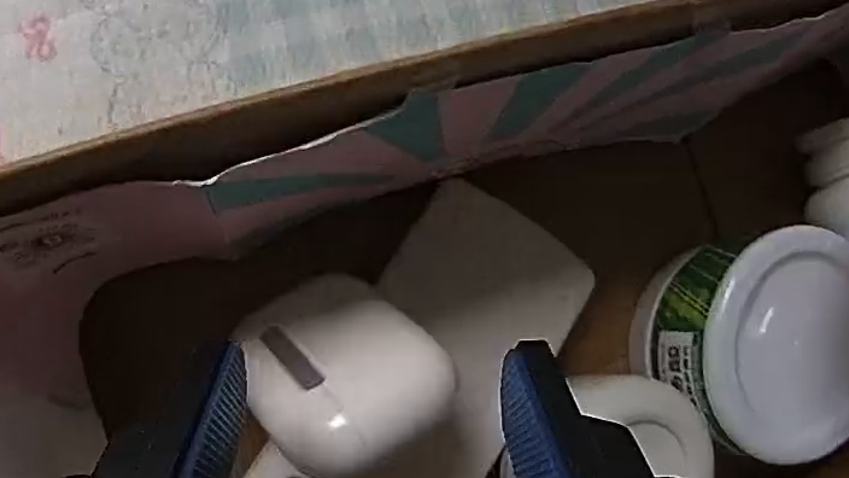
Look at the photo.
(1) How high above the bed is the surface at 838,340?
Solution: Approx. 5.6 centimetres.
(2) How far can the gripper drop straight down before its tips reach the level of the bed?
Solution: Approx. 8.5 centimetres.
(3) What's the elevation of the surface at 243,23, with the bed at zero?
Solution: Approx. 0.0 centimetres.
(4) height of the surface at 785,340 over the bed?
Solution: Approx. 5.5 centimetres.
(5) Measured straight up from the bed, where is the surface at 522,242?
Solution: Approx. 1.5 centimetres.
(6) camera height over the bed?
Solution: Approx. 21.8 centimetres.
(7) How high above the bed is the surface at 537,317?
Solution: Approx. 1.6 centimetres.
